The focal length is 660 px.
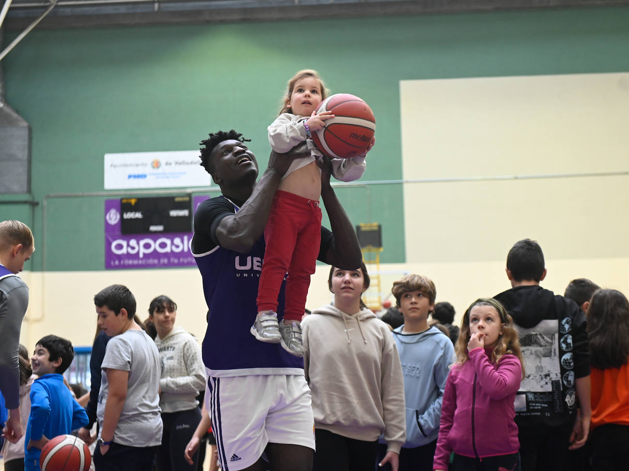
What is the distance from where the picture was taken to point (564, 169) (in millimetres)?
10302

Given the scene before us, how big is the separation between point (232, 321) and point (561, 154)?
358 inches

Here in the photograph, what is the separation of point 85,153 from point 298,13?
13.8ft

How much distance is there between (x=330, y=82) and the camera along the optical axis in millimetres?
10864

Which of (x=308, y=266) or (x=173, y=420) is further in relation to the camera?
(x=173, y=420)

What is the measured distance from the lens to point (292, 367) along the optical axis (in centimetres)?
248

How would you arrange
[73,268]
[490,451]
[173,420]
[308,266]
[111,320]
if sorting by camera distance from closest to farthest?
[308,266] < [490,451] < [111,320] < [173,420] < [73,268]

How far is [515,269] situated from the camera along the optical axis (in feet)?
13.2

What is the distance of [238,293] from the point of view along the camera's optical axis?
247 cm

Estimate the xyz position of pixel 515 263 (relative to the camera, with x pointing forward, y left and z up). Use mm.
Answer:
(4009, -1213, -171)

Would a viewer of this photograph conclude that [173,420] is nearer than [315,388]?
No

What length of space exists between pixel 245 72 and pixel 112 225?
131 inches

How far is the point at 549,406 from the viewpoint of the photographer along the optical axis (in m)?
3.81

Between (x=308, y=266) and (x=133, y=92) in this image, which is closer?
(x=308, y=266)

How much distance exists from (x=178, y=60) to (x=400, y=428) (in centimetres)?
878

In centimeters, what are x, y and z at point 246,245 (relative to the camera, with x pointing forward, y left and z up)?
(228, 23, -3)

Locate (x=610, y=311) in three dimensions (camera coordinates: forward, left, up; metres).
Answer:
(4.15, -1.84, -0.48)

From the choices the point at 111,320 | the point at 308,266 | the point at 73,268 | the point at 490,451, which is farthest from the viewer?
the point at 73,268

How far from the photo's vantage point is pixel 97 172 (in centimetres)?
1070

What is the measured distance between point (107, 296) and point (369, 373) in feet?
6.18

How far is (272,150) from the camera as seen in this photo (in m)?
2.59

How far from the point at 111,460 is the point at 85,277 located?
6.41 meters

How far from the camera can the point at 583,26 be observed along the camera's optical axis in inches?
427
